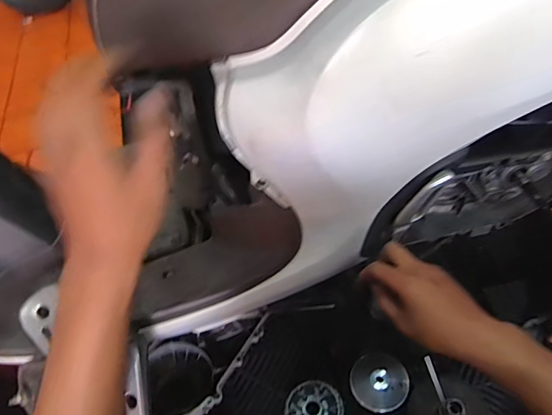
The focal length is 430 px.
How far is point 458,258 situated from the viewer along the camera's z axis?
35.50 inches

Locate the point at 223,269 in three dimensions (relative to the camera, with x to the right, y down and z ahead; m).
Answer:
(-0.073, 0.087, 0.599)

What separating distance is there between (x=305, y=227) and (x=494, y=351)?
0.852 feet

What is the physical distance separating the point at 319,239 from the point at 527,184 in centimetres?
40.4

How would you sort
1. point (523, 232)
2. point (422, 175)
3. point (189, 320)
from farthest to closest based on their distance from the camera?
1. point (523, 232)
2. point (189, 320)
3. point (422, 175)

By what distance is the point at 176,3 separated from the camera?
429mm

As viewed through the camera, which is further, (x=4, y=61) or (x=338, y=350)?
(x=4, y=61)

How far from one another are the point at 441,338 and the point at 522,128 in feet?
1.337

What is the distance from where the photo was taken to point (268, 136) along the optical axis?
45.3 cm

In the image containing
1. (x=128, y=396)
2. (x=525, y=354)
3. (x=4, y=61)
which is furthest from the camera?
(x=4, y=61)

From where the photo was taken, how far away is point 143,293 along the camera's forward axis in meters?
0.622

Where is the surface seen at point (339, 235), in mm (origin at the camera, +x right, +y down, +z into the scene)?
(83, 37, 553)

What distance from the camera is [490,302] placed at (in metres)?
0.877

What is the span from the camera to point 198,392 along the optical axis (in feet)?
2.691

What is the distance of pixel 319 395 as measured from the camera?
795mm

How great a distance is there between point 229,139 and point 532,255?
0.752 m

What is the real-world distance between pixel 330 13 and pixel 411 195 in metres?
0.227

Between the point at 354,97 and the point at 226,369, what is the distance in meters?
0.566

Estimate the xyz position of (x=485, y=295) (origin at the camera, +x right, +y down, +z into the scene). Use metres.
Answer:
(0.439, 0.185, 0.881)

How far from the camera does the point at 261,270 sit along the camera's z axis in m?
0.598

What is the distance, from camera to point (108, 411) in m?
0.303

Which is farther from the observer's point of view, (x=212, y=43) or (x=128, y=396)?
(x=128, y=396)

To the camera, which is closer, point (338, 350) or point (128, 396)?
point (128, 396)
